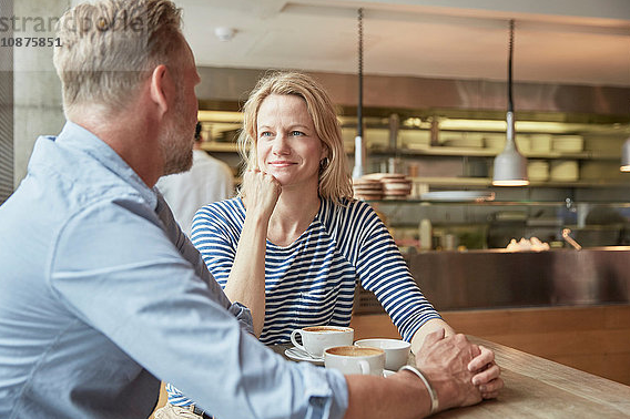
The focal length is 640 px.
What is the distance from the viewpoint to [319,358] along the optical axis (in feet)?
4.08

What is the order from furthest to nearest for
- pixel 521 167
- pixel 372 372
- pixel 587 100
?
pixel 587 100 → pixel 521 167 → pixel 372 372

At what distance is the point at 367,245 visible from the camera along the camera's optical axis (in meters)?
1.74

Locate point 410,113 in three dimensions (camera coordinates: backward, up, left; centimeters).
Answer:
(-601, 90, -90)

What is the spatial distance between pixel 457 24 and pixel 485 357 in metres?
3.29

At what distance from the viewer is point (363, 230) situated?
5.79ft

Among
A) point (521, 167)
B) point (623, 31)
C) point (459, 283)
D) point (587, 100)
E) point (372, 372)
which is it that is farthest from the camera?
point (587, 100)

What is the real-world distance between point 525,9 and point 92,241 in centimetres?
341

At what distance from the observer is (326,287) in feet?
5.54

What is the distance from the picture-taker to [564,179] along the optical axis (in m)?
6.92

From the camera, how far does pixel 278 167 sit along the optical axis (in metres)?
1.75

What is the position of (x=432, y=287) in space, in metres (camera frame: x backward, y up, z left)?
(-2.96, -0.36, -0.54)

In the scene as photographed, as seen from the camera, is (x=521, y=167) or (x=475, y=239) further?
(x=475, y=239)

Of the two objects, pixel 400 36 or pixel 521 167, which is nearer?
pixel 521 167

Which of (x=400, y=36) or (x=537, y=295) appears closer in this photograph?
(x=537, y=295)

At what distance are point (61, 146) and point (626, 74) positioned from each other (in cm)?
581

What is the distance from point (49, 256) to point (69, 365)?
0.16 meters

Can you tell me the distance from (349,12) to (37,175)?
3.14 m

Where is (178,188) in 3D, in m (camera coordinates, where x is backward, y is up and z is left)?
(-3.66, 0.12, 0.78)

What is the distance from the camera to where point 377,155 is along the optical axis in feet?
20.5

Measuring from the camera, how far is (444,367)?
1.05m

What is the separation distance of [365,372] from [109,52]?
62 cm

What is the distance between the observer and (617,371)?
3199 mm
